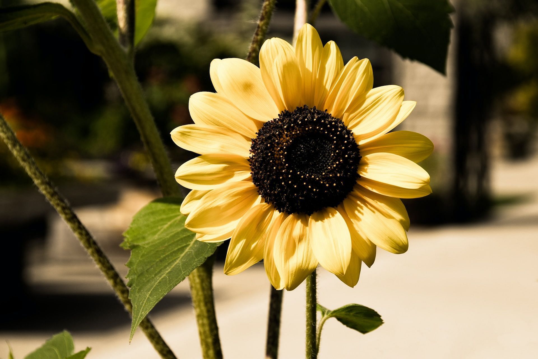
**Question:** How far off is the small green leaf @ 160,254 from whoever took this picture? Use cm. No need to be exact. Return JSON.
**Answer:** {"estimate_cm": 47}

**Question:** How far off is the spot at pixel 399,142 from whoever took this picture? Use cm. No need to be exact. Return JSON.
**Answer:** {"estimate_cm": 44}

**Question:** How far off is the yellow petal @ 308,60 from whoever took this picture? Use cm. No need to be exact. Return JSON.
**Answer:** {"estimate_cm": 45}

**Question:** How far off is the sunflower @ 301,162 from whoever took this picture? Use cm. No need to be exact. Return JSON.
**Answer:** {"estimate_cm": 46}

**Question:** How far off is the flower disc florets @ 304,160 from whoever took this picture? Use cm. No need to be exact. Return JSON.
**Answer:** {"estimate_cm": 46}

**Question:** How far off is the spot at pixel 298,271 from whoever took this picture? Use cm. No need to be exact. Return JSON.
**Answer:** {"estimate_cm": 43}

